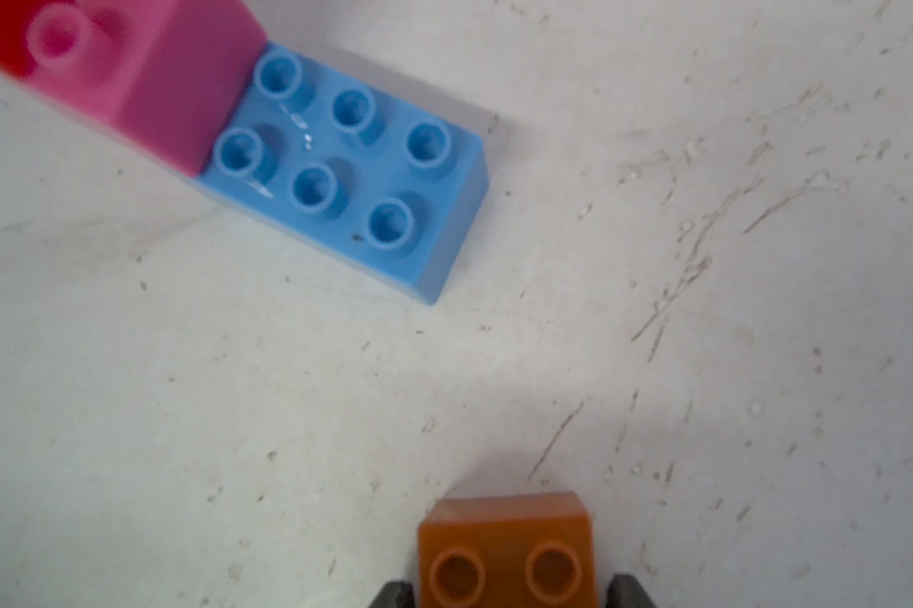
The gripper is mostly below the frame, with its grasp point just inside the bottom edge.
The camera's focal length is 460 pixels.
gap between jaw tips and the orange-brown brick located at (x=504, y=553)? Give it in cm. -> 2.1 centimeters
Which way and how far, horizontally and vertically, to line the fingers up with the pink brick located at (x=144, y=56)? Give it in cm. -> left 5.7 centimeters / up 9.4 centimeters
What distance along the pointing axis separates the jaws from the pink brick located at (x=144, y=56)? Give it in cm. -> 1.9 centimeters
